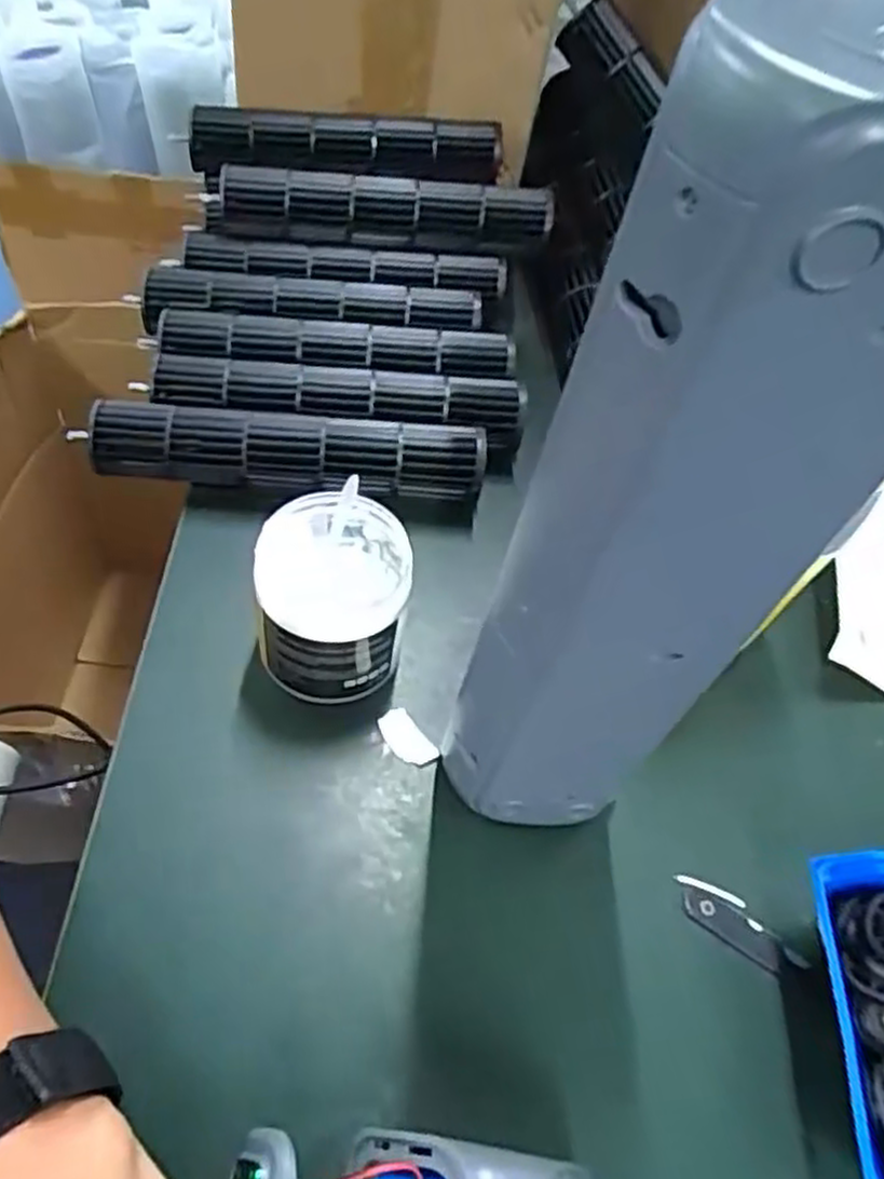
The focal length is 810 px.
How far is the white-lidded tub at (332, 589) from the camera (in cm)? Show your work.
Opposite edges: (354, 474), (352, 702)
Physical span ~ 11.3 cm
Span in the image = sqrt((354 - 352)**2 + (702 - 474)**2) = 228 px
Distance from the camera = focal length * physical span / span in the image = 810 * 11.3 / 228 = 40.1 cm
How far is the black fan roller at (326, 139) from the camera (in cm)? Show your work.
Opposite edges: (188, 139), (502, 149)
Physical span ~ 22.9 cm
Span in the image = sqrt((502 - 188)**2 + (149 - 139)**2) = 314 px
Distance from the camera = focal length * physical span / span in the image = 810 * 22.9 / 314 = 59.1 cm
